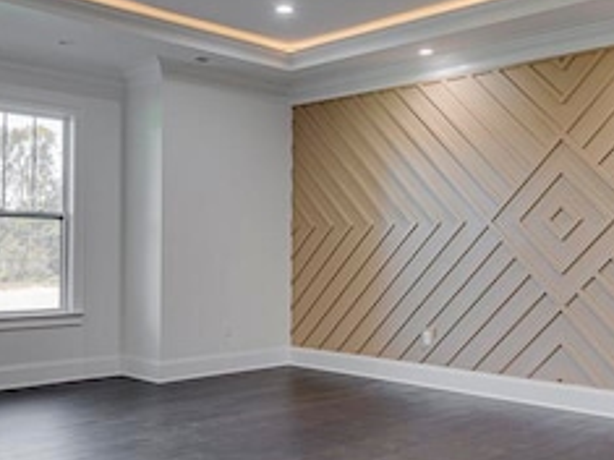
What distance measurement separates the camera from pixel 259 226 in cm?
748

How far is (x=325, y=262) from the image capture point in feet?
24.2

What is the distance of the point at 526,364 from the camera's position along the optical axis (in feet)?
19.2

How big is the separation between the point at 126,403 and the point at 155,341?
1070mm

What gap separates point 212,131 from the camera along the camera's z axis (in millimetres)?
7103

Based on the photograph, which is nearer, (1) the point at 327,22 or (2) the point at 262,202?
(1) the point at 327,22

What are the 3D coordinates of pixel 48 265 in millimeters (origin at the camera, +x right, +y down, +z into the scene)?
(-2292, 325, 6668)

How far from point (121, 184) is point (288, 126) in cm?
181

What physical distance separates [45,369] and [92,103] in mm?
2429

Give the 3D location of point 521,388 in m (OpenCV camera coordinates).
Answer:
(1.67, 1.24, 5.83)

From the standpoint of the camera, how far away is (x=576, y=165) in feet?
18.4

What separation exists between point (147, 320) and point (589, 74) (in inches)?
164

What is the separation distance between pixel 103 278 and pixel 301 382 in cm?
208

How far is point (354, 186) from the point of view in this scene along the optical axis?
715 centimetres

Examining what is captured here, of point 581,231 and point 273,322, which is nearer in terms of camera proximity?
point 581,231

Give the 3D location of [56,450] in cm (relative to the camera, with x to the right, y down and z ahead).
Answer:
(-146, 129, 431)

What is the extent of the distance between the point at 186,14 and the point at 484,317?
3338 mm

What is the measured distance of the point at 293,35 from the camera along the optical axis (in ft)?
21.3

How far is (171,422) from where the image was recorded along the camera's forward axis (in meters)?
5.06

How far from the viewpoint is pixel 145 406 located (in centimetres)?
557

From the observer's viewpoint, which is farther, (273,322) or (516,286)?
(273,322)
